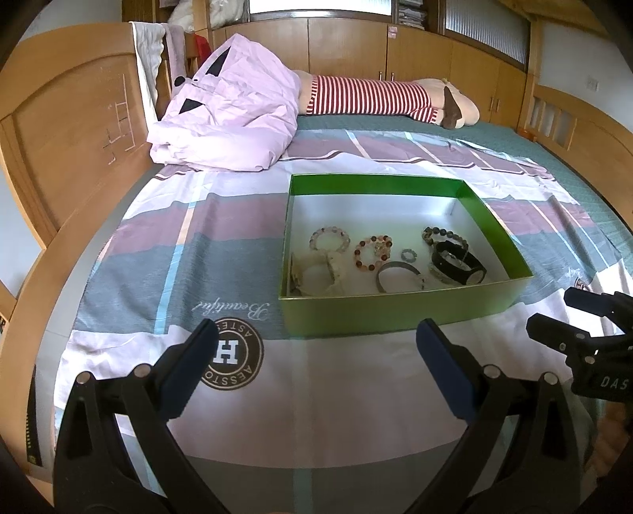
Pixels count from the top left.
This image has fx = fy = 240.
**How much is the distance from pixel (326, 145) to the folded pink garment @ (230, 115)?
1. 115 cm
2. 26 cm
3. 43 cm
4. 70 cm**
2

**which one is more distant the checked sheet @ (222, 245) or the green box @ (396, 308)
1. the green box
2. the checked sheet**
2

**Which object has the greater depth, the striped plush toy @ (372, 97) or the folded pink garment @ (230, 115)?
1. the striped plush toy
2. the folded pink garment**
1

**Straight-line distance, the striped plush toy @ (372, 97) to the green box @ (396, 308)?
1. 198 cm
2. 425 cm
3. 43 cm
4. 93 cm**
4

**I want to know how far pixel (445, 116) is from the camera.
1. 81 cm
2. 118 cm
3. 172 cm
4. 55 cm**
1

